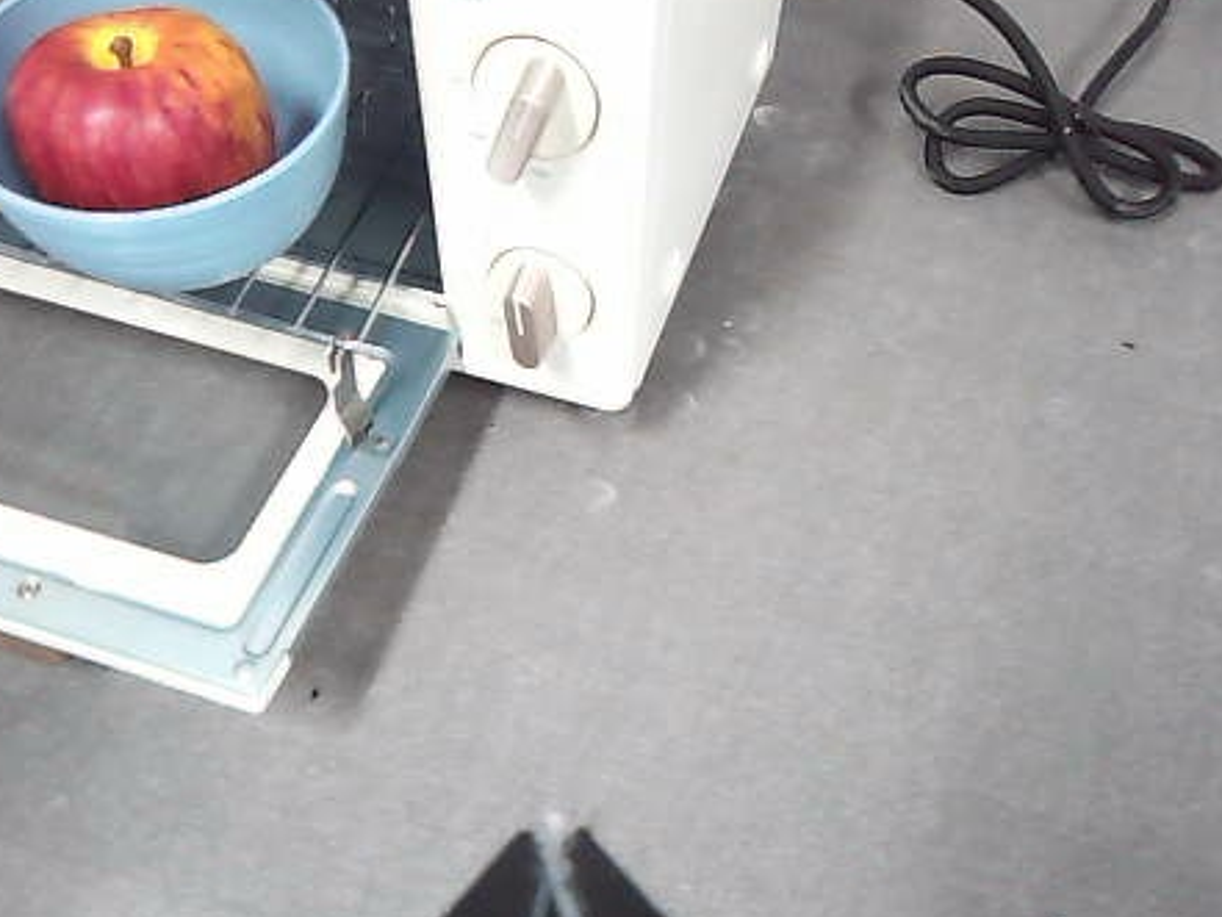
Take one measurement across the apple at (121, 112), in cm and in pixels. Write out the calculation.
Physical span ≈ 7.3 cm
Edge pixels: (13, 140), (260, 78)
Apparent span = √((260 − 13)² + (140 − 78)²) = 255 px
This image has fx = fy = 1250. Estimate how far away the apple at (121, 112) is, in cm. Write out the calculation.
Distance = focal length × physical span / apparent span = 1250 × 7.3 / 255 = 35.8 cm
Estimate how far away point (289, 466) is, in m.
0.433
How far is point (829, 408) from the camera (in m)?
0.494
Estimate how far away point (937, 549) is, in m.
0.460
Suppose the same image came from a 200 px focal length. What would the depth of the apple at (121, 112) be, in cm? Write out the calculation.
Distance = focal length × physical span / apparent span = 200 × 7.3 / 255 = 5.7 cm
